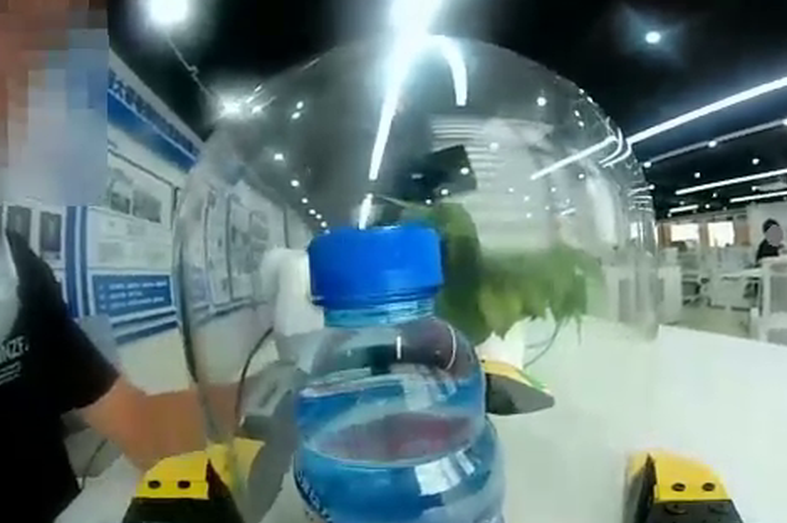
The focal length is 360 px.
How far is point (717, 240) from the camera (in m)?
4.130
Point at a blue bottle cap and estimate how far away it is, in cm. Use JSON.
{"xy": [381, 264], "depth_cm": 9.1}
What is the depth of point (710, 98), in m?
2.464
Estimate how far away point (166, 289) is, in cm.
223.5
